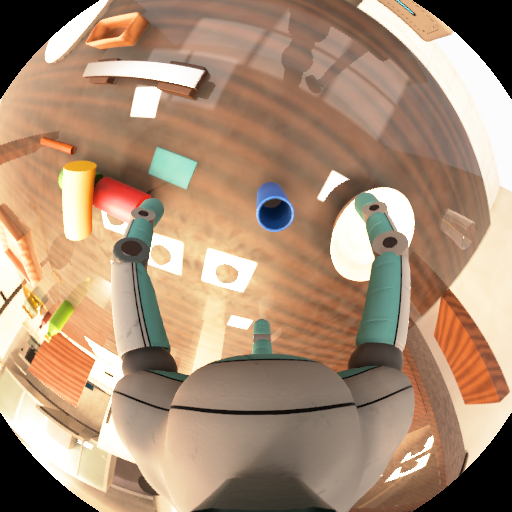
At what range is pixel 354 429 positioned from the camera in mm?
18

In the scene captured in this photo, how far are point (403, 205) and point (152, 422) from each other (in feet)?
1.223

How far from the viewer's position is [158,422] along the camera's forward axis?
0.092ft

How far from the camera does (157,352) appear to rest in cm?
5.3

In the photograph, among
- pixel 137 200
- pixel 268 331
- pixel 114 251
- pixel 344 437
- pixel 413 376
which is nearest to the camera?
pixel 344 437

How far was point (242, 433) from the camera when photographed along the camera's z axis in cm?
1.7

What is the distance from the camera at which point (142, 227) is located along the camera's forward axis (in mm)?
99

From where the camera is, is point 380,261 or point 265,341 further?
point 265,341

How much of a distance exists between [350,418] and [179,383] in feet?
0.159

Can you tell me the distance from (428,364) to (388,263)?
2173 mm

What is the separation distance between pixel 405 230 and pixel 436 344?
2.501m

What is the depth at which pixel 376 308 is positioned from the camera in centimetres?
6.0

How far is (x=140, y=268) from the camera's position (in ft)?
0.250

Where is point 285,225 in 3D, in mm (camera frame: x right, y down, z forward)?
(34, -35, 203)

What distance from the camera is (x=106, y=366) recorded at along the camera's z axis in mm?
1754

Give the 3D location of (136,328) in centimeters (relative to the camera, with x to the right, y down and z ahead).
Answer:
(-4.5, 2.7, 5.4)

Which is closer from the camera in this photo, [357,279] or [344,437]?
[344,437]

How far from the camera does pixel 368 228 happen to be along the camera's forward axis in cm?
10.2

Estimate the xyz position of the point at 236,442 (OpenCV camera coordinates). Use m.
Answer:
(-0.003, 0.026, 0.016)

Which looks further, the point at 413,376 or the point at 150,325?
the point at 413,376

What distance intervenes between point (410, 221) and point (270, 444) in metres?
0.368

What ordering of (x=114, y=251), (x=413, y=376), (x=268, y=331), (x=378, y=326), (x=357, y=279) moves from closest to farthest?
(x=378, y=326) < (x=114, y=251) < (x=268, y=331) < (x=357, y=279) < (x=413, y=376)

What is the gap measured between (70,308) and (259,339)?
2.913 ft
